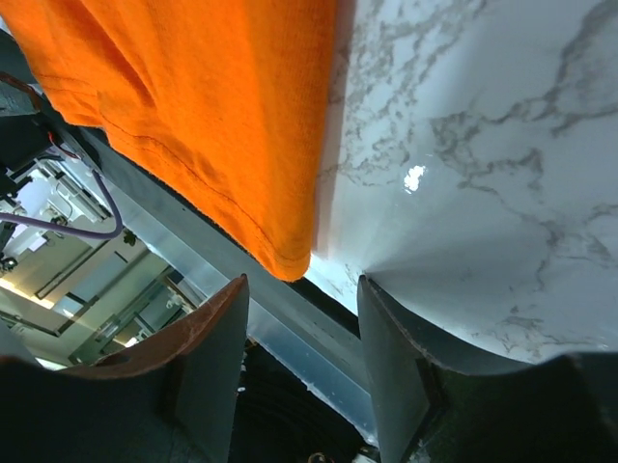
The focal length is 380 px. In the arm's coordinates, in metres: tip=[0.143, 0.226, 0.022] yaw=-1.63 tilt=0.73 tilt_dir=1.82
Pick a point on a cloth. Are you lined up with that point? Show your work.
Cloth: pixel (207, 91)
Going straight down, the gripper lands at: (330, 253)
Error right in the image ≈ -0.048 m
Error up in the image ≈ 0.060 m
Image right, in the arm's axes = (cos(yaw), sin(yaw)) = (cos(-1.63), sin(-1.63)) = (-0.059, -0.998)
Image up, in the arm's axes = (-sin(yaw), cos(yaw)) = (0.998, -0.059)
Move = error right × image right + error up × image up = -0.048 × (-0.059, -0.998) + 0.060 × (0.998, -0.059) = (0.063, 0.044) m
Target = tip + move = (0.143, 0.226) + (0.063, 0.044) = (0.206, 0.270) m
Distance to move = √(0.063² + 0.044²) = 0.077 m
Lined up (within 0.02 m)? 0.077 ≥ 0.02, so no
